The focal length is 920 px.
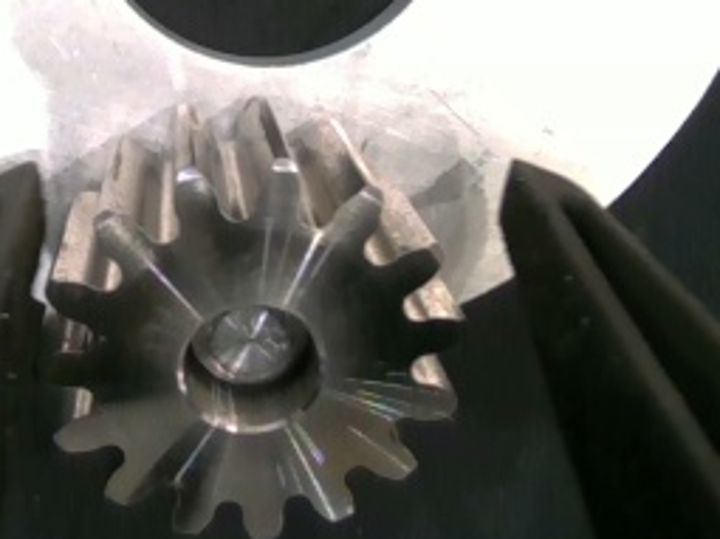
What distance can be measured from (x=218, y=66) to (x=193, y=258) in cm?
3.5

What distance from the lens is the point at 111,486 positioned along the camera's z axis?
0.349 feet

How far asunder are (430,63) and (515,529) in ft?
0.29

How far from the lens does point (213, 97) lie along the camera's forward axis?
123 millimetres

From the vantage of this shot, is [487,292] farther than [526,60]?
Yes

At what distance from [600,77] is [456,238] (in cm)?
3.0

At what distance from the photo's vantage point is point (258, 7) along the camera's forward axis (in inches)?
4.98

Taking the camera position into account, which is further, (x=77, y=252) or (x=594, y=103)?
(x=594, y=103)

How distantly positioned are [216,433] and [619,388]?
0.04 meters

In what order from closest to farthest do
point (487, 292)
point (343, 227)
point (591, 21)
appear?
1. point (343, 227)
2. point (591, 21)
3. point (487, 292)

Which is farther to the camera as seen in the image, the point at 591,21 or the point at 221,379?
the point at 591,21

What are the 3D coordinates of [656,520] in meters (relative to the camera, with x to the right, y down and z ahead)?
(0.026, 0.023, 0.092)

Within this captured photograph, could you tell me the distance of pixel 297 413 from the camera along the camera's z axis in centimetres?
10.8

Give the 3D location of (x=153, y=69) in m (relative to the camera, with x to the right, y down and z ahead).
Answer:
(-0.028, -0.027, 0.120)

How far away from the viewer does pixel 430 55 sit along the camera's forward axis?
0.418ft

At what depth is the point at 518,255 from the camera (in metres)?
0.13

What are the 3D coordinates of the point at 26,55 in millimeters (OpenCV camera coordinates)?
(-44, -29, 116)

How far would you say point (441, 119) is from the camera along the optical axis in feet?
0.43

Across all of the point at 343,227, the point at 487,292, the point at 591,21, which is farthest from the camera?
the point at 487,292

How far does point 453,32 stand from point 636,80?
28 mm

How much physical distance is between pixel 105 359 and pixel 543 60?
0.239ft

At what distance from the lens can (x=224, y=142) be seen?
0.385 ft

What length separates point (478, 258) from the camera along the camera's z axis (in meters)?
0.14
